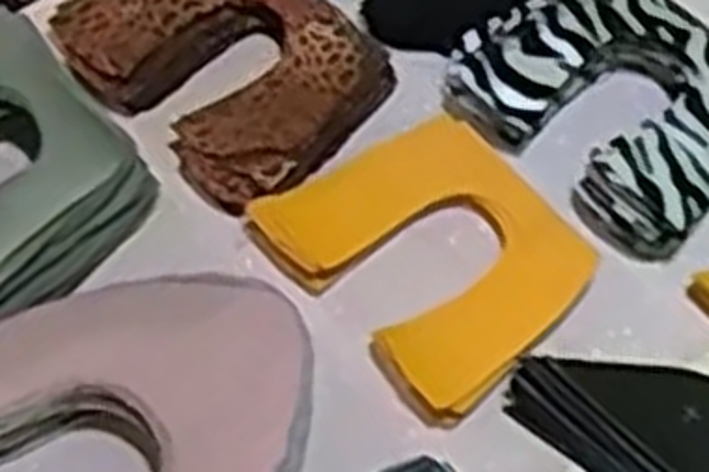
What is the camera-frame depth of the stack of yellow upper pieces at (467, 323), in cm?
73.1
